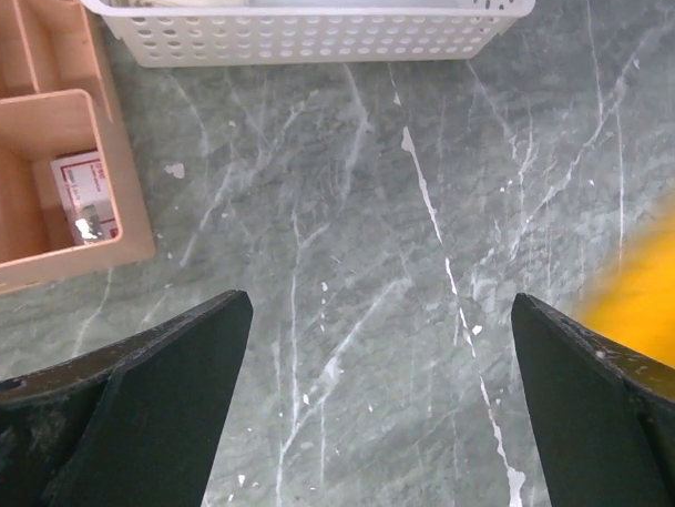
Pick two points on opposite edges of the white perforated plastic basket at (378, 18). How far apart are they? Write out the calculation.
Real size ≈ 26.8 cm
Edge pixels: (106, 21), (513, 21)
Apparent size = 513 - 106 = 407 px
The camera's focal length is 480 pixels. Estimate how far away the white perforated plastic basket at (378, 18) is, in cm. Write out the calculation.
Depth = focal length * real size / apparent size = 480 * 26.8 / 407 = 31.6 cm
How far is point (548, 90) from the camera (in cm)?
44.1
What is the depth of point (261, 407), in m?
0.34
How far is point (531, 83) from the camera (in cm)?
43.7
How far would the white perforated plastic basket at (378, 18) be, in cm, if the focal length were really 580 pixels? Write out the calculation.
Depth = focal length * real size / apparent size = 580 * 26.8 / 407 = 38.2 cm
